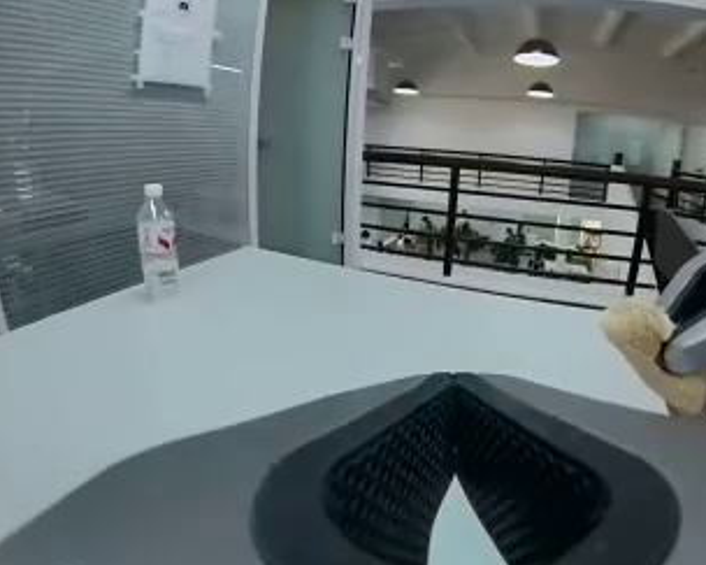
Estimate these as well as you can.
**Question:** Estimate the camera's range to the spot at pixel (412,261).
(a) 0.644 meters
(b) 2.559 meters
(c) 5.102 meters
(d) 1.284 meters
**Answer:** b

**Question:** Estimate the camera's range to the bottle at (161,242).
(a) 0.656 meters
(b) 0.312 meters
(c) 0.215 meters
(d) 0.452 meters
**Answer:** a

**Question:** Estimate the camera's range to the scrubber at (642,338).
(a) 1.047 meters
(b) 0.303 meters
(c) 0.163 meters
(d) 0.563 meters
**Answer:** c

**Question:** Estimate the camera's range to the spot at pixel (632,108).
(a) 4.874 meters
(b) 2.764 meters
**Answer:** b

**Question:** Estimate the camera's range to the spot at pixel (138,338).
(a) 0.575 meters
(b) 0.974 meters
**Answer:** a

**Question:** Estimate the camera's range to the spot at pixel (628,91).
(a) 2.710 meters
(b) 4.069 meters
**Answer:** a

